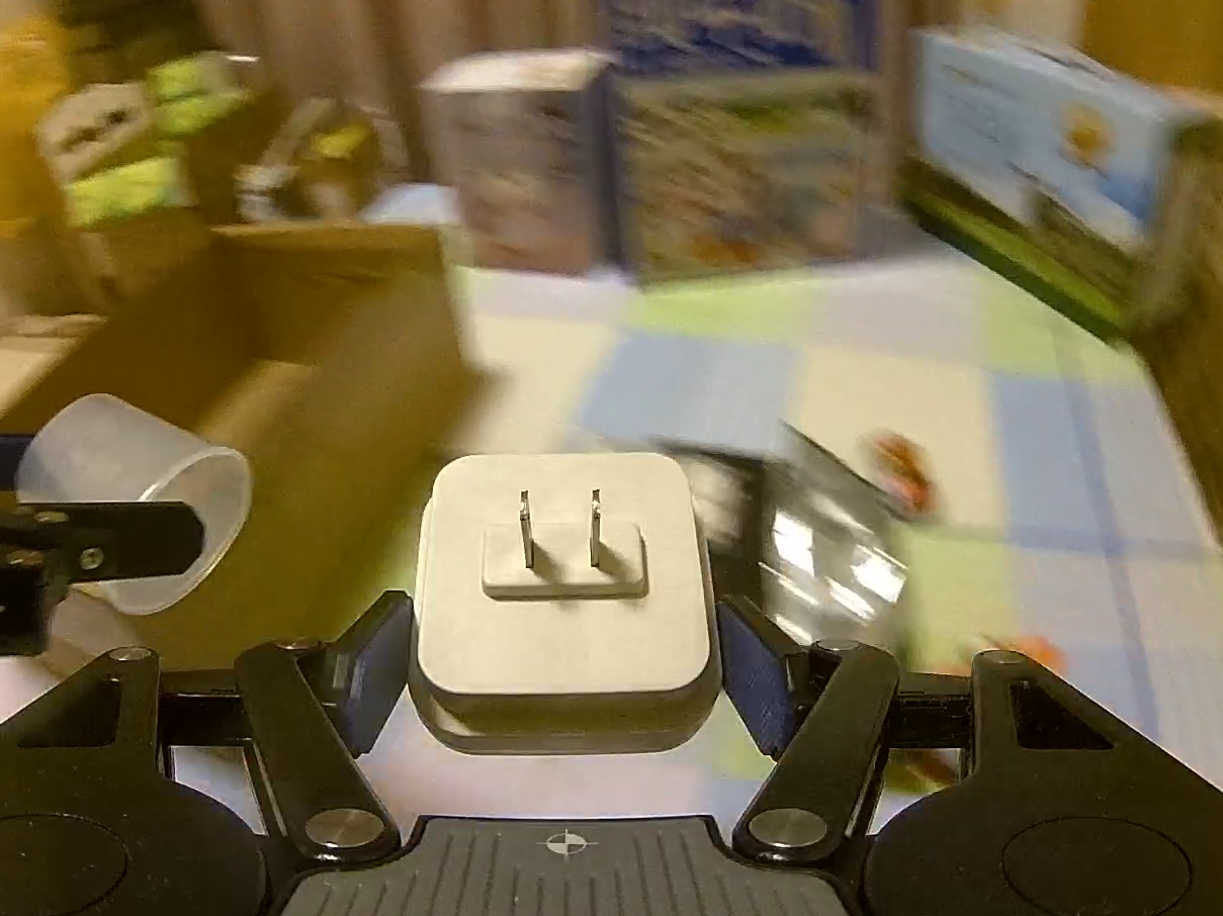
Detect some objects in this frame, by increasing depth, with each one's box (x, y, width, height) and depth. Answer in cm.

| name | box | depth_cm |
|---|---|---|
| small orange toy | [870, 432, 67, 86] | 42.3 |
| light blue box | [913, 27, 306, 292] | 49.3 |

